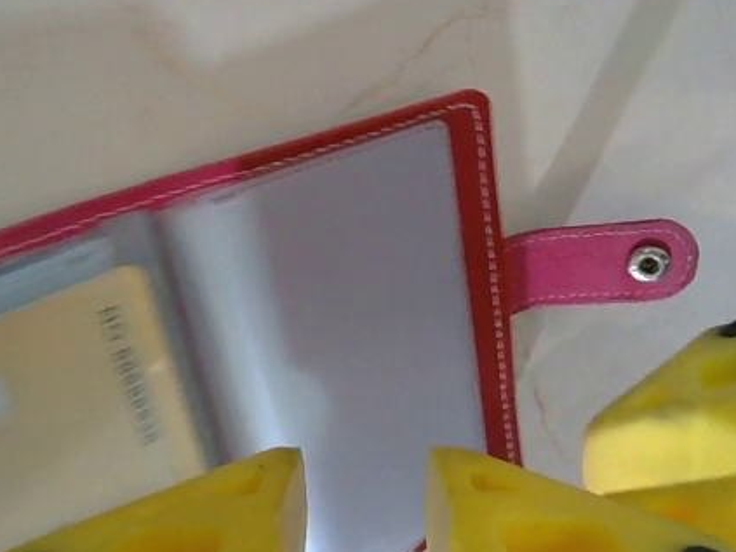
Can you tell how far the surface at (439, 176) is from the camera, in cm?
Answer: 14.2 cm or so.
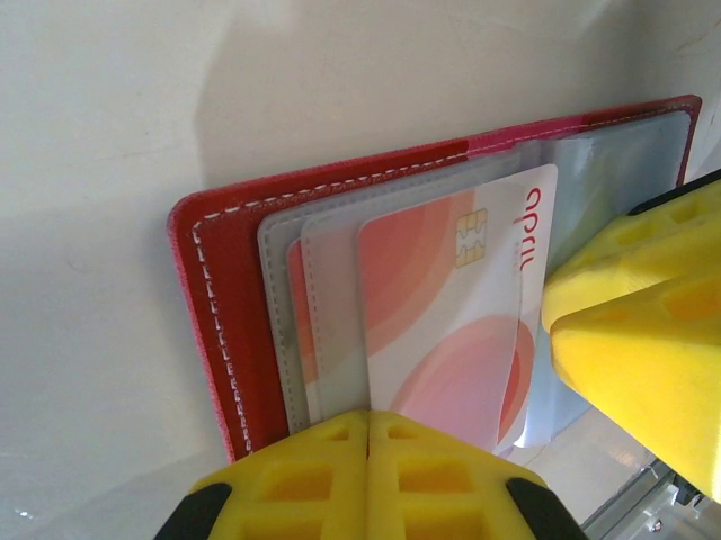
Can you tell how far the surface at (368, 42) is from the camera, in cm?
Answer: 7.4 cm or so.
